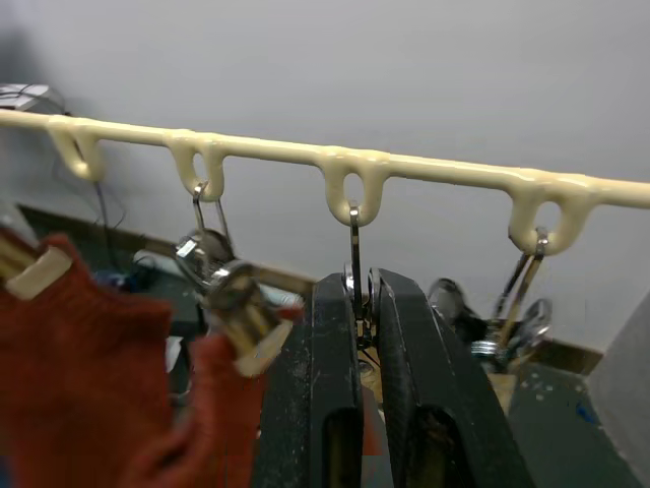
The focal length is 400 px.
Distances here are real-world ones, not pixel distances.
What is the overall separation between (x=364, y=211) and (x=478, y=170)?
34 mm

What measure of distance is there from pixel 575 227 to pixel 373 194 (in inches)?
2.12

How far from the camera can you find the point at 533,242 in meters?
0.11

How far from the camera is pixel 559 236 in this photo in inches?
4.29

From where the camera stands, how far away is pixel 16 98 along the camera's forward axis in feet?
2.87

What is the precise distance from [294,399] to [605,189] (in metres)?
0.10

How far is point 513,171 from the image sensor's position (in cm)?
10.8

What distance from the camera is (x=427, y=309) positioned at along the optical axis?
0.265 ft

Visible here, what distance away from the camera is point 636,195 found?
0.10m

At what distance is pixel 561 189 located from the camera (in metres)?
0.10

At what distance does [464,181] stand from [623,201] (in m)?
0.04

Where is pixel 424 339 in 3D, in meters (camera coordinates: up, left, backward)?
(-0.018, -0.018, -0.073)

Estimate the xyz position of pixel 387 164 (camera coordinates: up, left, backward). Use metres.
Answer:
(0.022, -0.018, -0.114)

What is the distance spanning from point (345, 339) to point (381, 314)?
18 mm

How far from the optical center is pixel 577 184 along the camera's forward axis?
4.10 inches

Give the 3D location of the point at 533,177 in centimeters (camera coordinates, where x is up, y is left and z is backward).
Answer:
(1.7, -5.6, -10.6)

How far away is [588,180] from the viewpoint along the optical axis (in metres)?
0.10
